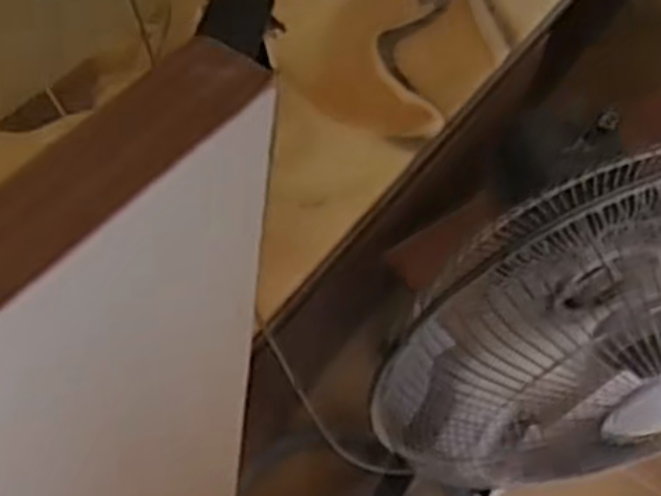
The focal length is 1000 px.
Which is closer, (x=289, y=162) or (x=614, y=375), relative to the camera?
(x=614, y=375)

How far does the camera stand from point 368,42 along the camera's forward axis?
4.294 ft

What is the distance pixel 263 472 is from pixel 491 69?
0.602m

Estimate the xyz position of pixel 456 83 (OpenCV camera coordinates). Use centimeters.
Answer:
(16.6, -21.7, 132.2)

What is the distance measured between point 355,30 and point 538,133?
0.562 metres

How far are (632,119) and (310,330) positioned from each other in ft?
2.301

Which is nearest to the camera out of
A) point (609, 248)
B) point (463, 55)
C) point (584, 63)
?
point (609, 248)

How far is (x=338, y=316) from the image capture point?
3.972 feet

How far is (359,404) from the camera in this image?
120.4 centimetres

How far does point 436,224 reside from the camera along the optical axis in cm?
123.5

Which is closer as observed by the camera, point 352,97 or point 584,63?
point 352,97

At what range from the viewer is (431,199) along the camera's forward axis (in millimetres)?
1272

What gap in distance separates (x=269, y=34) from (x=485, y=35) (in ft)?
1.079

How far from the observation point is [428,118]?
1.291m

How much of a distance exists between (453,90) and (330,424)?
0.460 m

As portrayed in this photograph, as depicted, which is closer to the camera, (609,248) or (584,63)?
(609,248)

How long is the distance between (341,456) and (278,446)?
75 millimetres

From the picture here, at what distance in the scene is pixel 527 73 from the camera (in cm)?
143.0

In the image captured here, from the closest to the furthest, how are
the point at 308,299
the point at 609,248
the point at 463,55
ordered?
the point at 609,248
the point at 308,299
the point at 463,55

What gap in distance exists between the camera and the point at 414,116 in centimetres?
128.4

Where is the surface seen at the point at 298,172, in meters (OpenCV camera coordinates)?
(-0.039, -0.091, 1.211)

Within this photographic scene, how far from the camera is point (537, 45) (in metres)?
1.429

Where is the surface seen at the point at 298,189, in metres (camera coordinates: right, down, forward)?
(-0.039, -0.071, 1.209)
